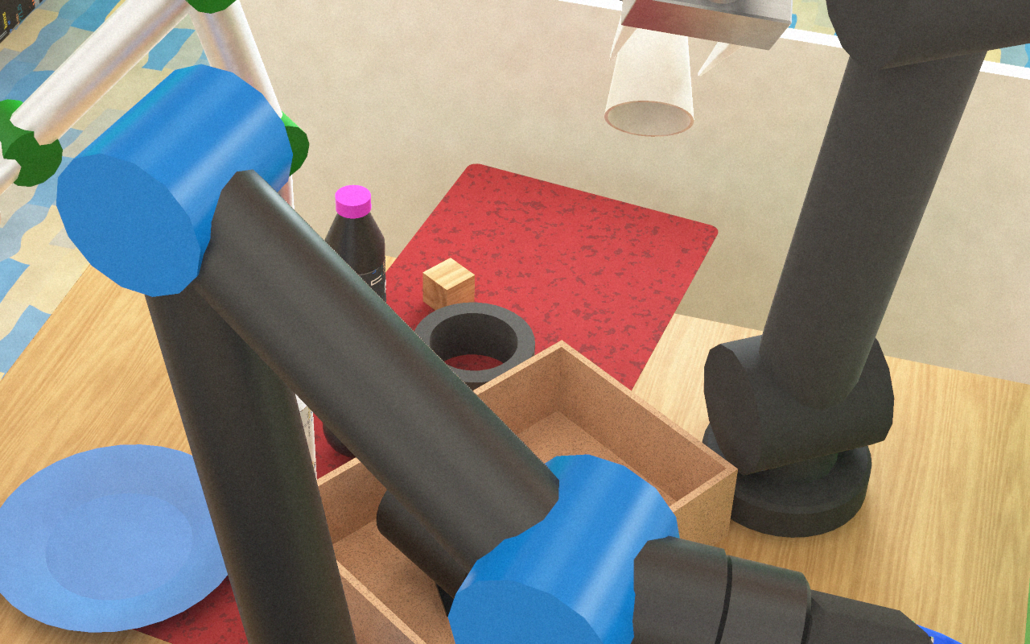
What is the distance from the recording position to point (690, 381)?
1.570 metres

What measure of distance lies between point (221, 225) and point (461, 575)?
19.47 inches

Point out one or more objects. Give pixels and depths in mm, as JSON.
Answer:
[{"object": "block", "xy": [447, 285], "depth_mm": 1608}]

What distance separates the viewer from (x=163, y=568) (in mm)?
1377

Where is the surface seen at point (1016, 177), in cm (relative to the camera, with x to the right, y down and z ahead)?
(48.9, -14.1, 173.5)

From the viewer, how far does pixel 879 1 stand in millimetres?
1061

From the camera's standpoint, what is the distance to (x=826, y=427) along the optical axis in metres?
1.375

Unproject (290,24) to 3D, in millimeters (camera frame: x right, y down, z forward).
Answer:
(-234, -310, 1861)

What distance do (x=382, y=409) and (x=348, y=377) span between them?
2.3 cm

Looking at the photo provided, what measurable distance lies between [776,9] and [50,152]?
2.008ft

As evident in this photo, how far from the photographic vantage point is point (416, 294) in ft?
5.414

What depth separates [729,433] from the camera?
4.646 feet

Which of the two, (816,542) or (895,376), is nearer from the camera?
(816,542)

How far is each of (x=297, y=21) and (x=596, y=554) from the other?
115.3 centimetres

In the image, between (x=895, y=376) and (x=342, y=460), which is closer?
(x=342, y=460)

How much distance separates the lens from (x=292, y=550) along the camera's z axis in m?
1.014

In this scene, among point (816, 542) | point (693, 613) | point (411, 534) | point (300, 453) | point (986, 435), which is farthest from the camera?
point (986, 435)

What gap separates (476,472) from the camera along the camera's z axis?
2.731 feet
